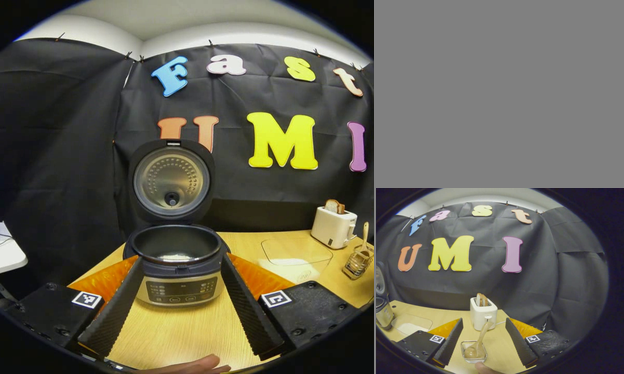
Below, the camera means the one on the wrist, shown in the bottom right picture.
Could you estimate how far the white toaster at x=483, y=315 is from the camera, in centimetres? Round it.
I'd say 35 cm.
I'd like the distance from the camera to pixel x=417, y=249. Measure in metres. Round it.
Depth: 0.43 m.
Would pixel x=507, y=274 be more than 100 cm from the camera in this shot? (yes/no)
No
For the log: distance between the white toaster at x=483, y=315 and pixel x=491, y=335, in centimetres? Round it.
About 13 cm apart.
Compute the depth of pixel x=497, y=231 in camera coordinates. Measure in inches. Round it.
Depth: 22 in.
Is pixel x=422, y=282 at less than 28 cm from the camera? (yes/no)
No
